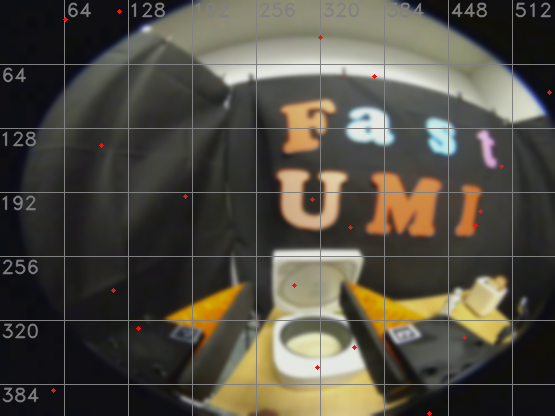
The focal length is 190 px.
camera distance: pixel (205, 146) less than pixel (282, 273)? no
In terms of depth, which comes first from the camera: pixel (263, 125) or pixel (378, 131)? pixel (378, 131)
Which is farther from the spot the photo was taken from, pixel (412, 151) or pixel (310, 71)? pixel (310, 71)
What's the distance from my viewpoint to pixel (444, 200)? 24.0 in
